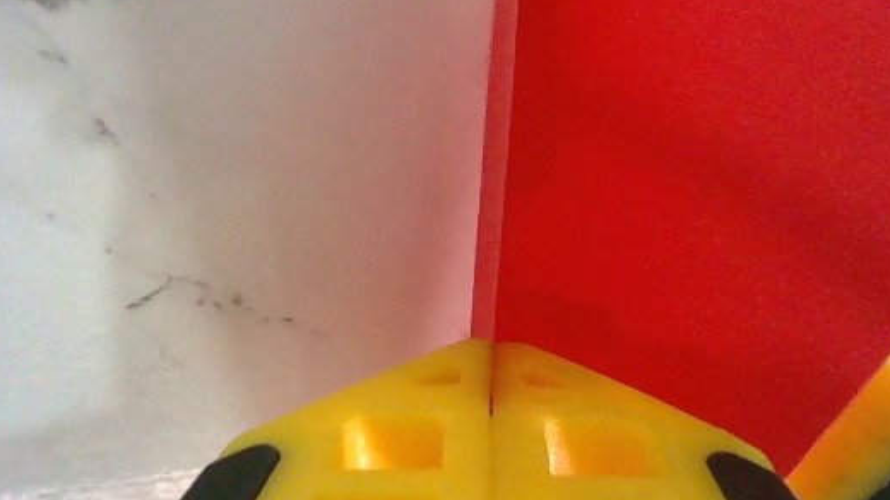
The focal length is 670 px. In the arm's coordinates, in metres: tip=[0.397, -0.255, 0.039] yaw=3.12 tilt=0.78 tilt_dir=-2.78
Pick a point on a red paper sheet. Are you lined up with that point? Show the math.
Red paper sheet: pixel (771, 60)
Spot straight below the gripper: (387, 314)
Offset right in the image ≈ 0.038 m
Offset up in the image ≈ 0.044 m
Image right, in the arm's axes = (cos(yaw), sin(yaw)) = (cos(3.12), sin(3.12)) = (-1.000, 0.022)
Image up, in the arm's axes = (-sin(yaw), cos(yaw)) = (-0.022, -1.000)
Move = offset right × image right + offset up × image up = 0.038 × (-1.000, 0.022) + 0.044 × (-0.022, -1.000) = (-0.039, -0.043) m
New position = tip + move = (0.397, -0.255) + (-0.039, -0.043) = (0.358, -0.298) m
Distance to move = √((-0.039)² + (-0.043)²) = 0.058 m
Lined up (within 0.02 m)? 0.058 ≥ 0.02, so no
